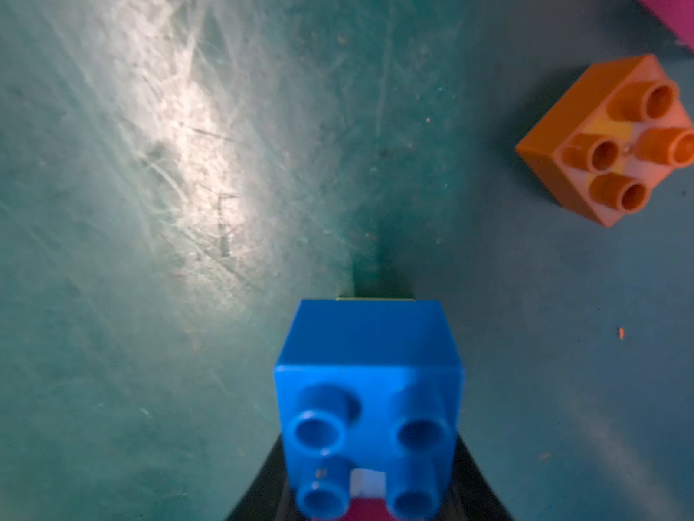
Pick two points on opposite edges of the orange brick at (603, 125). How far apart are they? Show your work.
True span ≈ 3.7 cm
Endpoints: (569, 88), (656, 185)
Span in the image = √((656 − 569)² + (185 − 88)²) = 130 px
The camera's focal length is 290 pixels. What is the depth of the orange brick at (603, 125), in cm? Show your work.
Depth = focal length × true span ÷ span in the image = 290 × 3.7 ÷ 130 = 8.3 cm
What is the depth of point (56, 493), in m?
0.14
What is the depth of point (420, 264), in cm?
10.9
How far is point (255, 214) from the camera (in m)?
0.10
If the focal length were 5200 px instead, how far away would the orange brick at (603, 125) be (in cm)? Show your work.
Depth = focal length × true span ÷ span in the image = 5200 × 3.7 ÷ 130 = 148.0 cm
